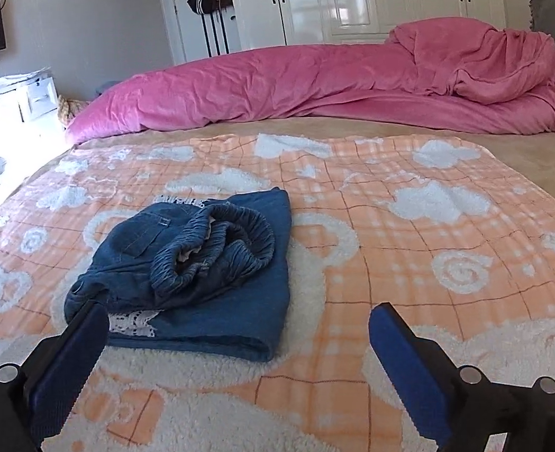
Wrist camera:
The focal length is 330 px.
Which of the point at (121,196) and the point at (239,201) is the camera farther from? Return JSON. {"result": "point at (121,196)"}
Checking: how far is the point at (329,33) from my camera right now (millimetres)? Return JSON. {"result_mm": 2329}
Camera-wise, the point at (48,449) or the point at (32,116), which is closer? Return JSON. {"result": "point at (48,449)"}
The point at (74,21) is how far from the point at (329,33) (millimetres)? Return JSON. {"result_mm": 2049}
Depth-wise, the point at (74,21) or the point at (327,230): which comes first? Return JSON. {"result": "point at (327,230)"}
